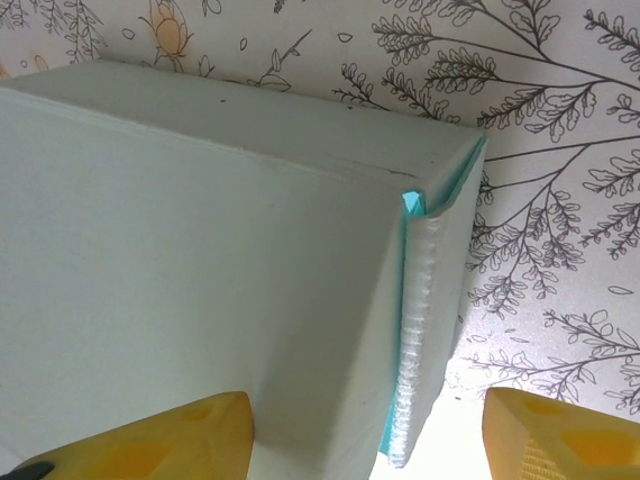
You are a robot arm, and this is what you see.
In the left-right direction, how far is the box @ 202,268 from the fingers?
3.6 centimetres to the left
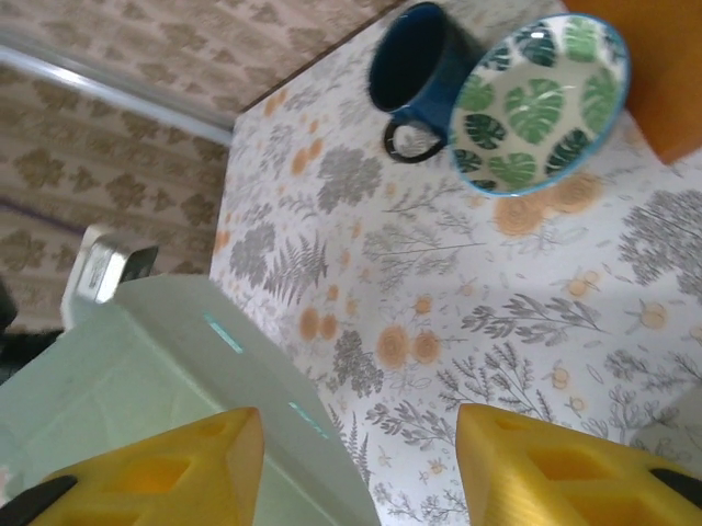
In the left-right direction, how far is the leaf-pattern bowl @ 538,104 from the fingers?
14.0 centimetres to the right
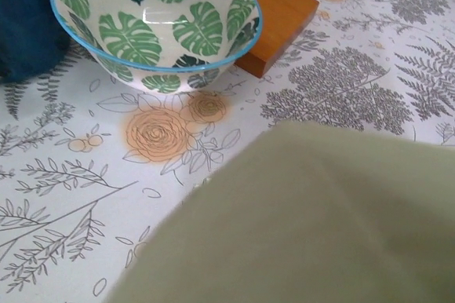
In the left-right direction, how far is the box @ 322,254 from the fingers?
4.6 centimetres to the right
